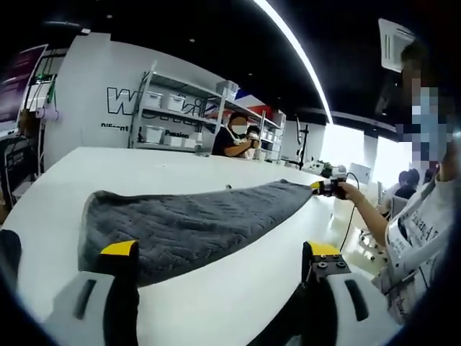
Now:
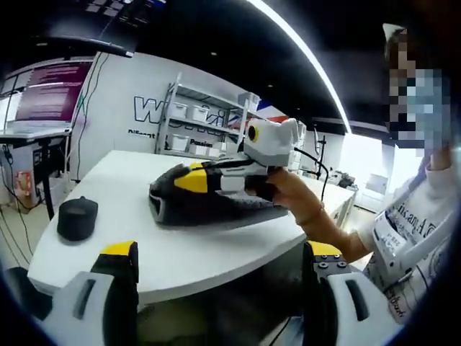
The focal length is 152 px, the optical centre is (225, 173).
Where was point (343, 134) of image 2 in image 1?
[324, 124]
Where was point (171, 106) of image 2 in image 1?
[145, 95]
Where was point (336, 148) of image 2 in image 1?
[317, 137]
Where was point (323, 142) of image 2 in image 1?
[306, 131]
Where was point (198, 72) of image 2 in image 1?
[175, 60]
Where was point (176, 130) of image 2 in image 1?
[151, 121]
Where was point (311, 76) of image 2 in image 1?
[294, 65]
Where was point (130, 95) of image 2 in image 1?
[102, 86]
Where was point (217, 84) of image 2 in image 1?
[195, 72]
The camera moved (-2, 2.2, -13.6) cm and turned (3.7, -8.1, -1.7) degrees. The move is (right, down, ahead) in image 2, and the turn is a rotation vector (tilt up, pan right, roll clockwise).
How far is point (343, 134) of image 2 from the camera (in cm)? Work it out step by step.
Match in image 1: (324, 124)
Lens distortion: too large to triangulate
Depth by eye ~ 447.3 cm
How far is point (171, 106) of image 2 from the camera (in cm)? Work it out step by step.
Match in image 1: (145, 95)
Lens distortion: too large to triangulate
Depth by eye ~ 205.5 cm
